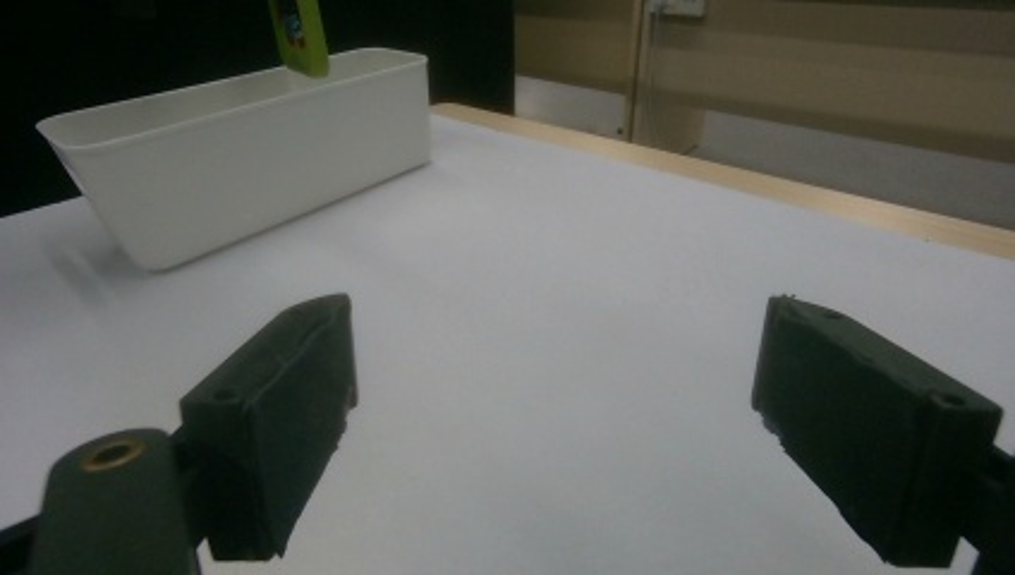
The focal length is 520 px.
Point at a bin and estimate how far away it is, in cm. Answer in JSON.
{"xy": [240, 149], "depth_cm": 36.3}
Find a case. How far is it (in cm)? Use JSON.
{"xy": [298, 34], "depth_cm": 39.1}
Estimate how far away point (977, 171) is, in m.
1.808
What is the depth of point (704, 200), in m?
0.418
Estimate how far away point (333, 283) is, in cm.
34.4
